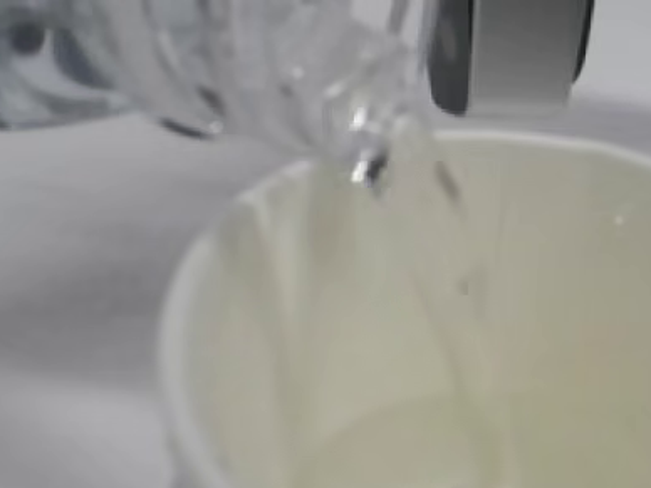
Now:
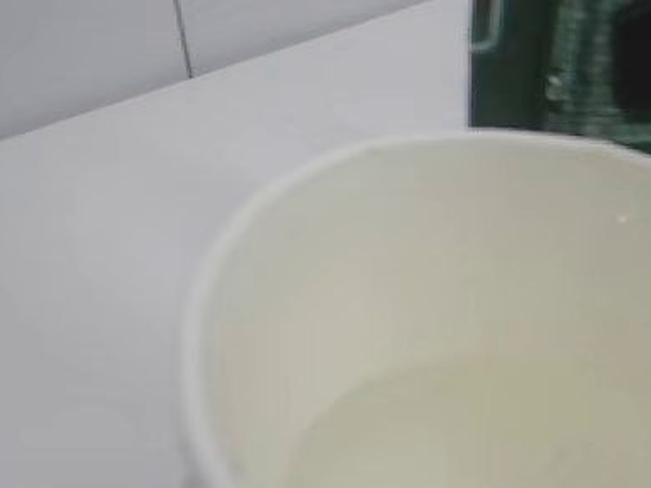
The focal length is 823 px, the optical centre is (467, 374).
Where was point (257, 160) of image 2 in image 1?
out of view
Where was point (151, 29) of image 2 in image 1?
out of view
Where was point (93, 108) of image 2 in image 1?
out of view
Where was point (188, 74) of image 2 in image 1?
out of view
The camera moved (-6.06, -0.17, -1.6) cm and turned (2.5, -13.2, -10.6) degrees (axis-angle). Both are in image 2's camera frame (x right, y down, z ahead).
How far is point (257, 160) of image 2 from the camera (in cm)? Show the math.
Match in image 1: out of view, so can't triangulate
Estimated depth ≈ 39.6 cm
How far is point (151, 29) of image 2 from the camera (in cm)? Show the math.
Match in image 1: out of view, so can't triangulate
Estimated depth ≈ 45.3 cm
